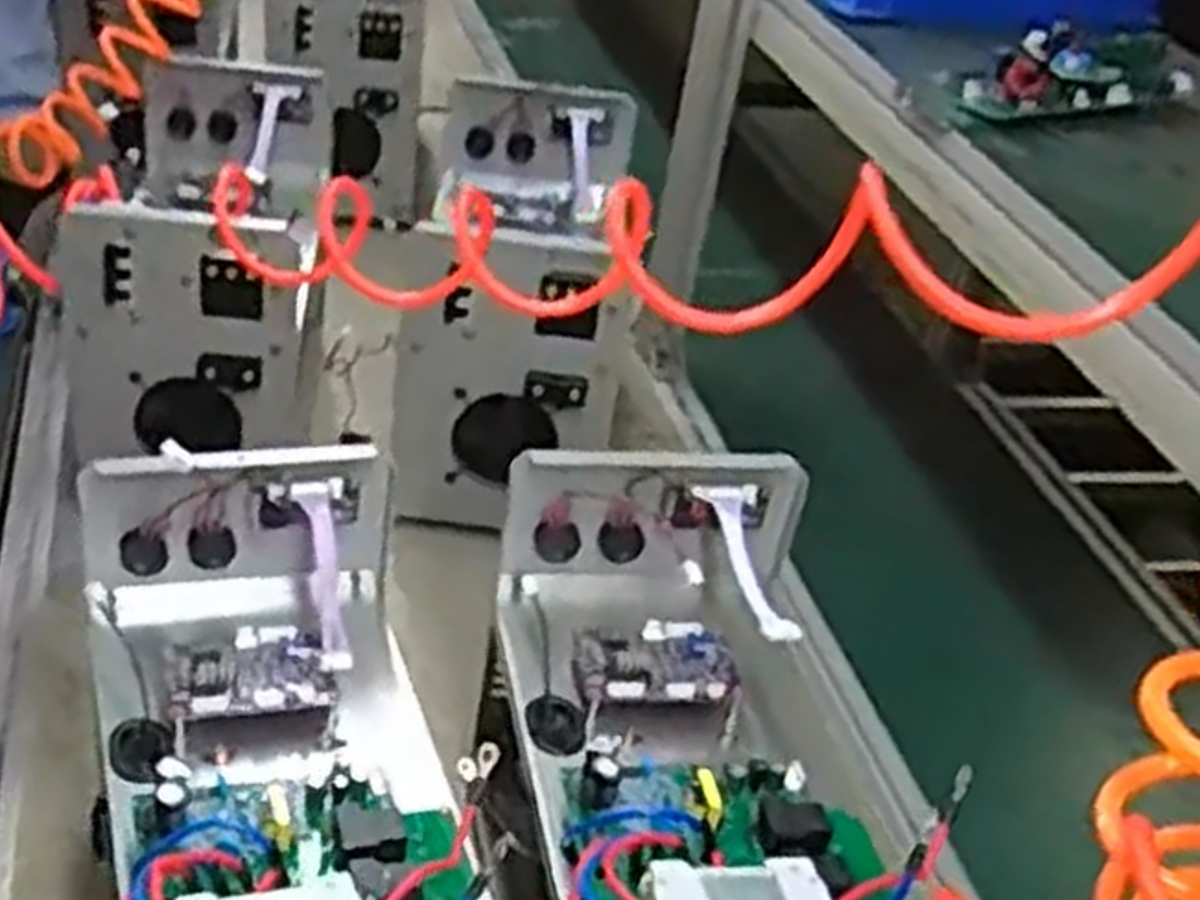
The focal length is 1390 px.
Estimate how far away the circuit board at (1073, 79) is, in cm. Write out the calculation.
Edge pixels: (953, 96), (1190, 75)
Real span ≈ 17.1 cm
Span in pixels = sqrt((1190 - 953)^2 + (96 - 75)^2) = 238 px
Depth = focal length * real span / span in pixels = 1390 * 17.1 / 238 = 99.9 cm
